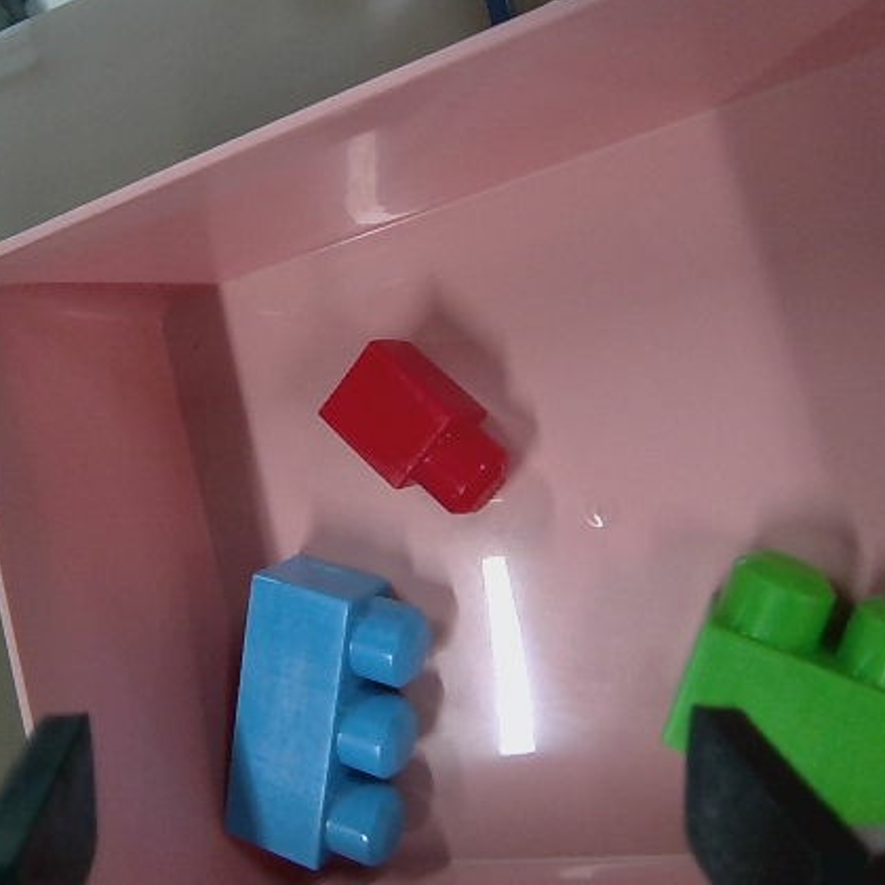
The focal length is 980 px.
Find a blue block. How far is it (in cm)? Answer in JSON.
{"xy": [325, 706], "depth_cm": 32.5}
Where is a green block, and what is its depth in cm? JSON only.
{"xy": [816, 685], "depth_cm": 25.6}
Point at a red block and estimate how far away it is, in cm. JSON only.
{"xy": [411, 418], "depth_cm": 30.4}
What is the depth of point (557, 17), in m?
0.213
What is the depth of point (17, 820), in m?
0.115
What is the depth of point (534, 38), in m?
0.219
